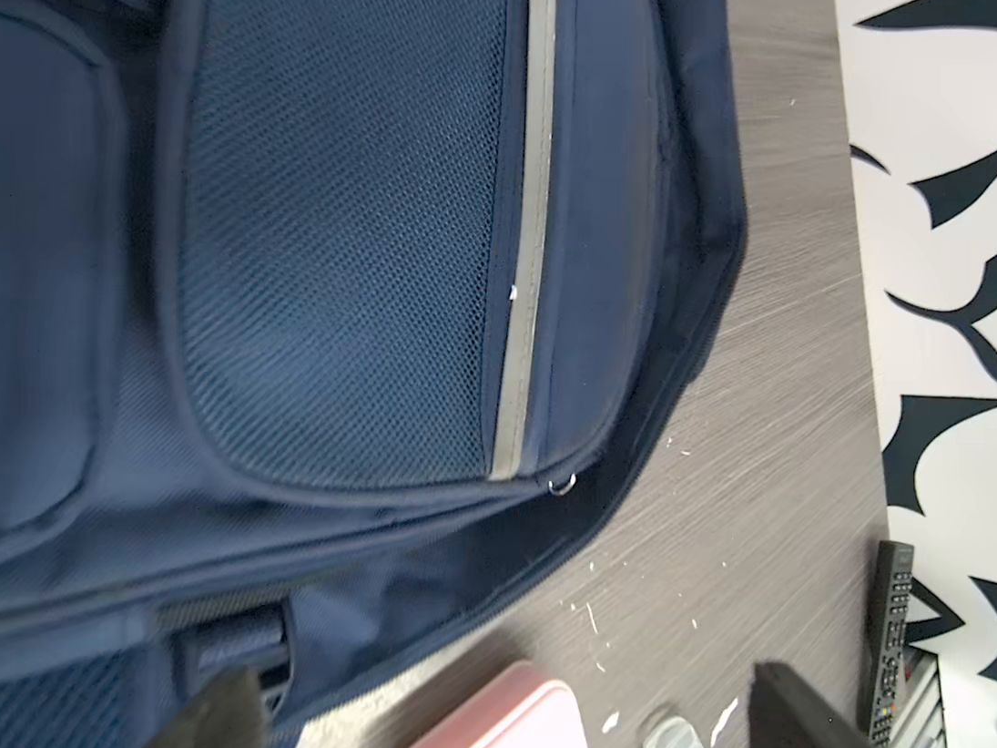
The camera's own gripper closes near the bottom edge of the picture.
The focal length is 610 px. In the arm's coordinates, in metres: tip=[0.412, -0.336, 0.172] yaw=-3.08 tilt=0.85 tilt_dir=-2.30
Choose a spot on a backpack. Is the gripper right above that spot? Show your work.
Backpack: at (163, 331)
Going straight down, the gripper lands at: (265, 577)
Offset right in the image ≈ -0.032 m
Offset up in the image ≈ 0.062 m
Image right, in the arm's axes = (cos(yaw), sin(yaw)) = (cos(-3.08), sin(-3.08)) = (-0.998, -0.062)
Image up, in the arm's axes = (-sin(yaw), cos(yaw)) = (0.062, -0.998)
Move = offset right * image right + offset up * image up = -0.032 * (-0.998, -0.062) + 0.062 * (0.062, -0.998) = (0.036, -0.060) m
Target = tip + move = (0.412, -0.336) + (0.036, -0.060) = (0.448, -0.396) m
Distance to move = sqrt(0.036^2 + (-0.060)^2) = 0.070 m
Lined up (within 0.02 m)? 0.070 >= 0.02, so no
